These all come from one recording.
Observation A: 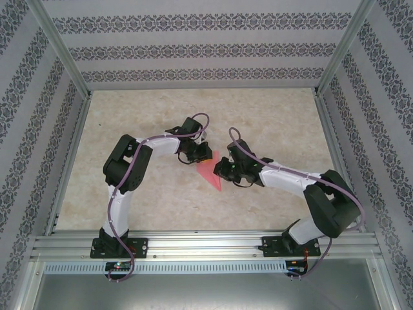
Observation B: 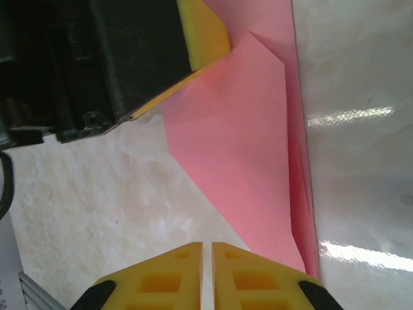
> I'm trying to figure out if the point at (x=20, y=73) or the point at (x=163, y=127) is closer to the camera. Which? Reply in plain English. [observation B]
That's the point at (x=20, y=73).
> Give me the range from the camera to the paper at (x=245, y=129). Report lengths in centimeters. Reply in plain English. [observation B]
Estimated at 13.5 cm.
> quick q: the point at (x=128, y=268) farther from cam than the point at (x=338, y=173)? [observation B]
no
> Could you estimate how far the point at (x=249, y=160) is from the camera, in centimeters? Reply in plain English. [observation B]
The depth is 13.7 cm.
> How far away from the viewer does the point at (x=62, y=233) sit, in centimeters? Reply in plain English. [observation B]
It's 34.0 cm away.
